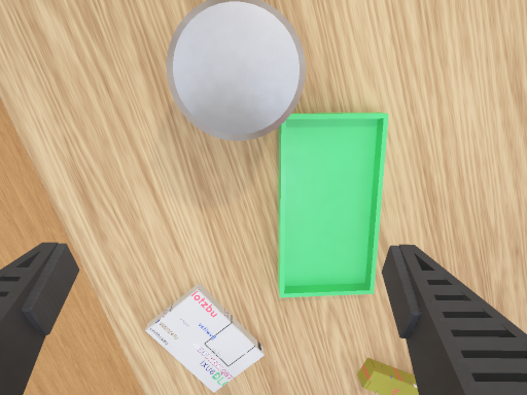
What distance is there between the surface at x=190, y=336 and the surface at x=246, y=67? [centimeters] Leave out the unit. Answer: 25
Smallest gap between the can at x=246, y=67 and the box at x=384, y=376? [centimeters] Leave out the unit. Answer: 26
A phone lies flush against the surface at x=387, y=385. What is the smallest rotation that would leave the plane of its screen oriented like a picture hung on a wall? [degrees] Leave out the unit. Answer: 90
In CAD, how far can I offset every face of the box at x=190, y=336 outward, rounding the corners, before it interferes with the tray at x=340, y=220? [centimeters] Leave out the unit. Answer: 5
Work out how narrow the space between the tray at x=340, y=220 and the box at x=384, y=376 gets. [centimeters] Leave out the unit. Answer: 8
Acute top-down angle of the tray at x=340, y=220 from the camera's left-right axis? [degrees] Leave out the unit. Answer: 90
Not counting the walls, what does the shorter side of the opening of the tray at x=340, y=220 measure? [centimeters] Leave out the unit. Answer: 8
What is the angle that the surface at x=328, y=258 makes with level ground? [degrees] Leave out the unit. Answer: 0
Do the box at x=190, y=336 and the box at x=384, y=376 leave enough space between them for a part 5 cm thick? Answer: yes
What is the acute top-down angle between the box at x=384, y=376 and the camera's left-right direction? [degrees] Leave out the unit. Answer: 26
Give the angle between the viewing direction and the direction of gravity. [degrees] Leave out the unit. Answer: 16
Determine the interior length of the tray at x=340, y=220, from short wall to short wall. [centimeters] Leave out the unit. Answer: 15
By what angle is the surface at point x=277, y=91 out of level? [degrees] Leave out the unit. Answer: 0
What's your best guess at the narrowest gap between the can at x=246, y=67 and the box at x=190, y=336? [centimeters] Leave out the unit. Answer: 15
